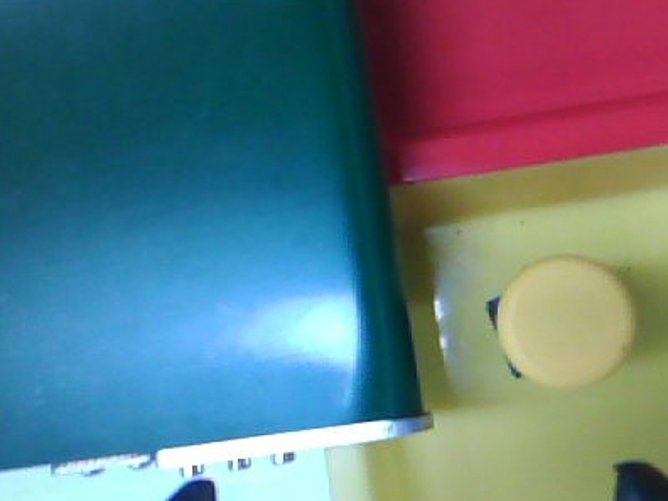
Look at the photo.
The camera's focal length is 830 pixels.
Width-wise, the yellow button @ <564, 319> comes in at 37 mm.
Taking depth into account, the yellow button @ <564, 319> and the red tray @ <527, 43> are 127 mm apart.
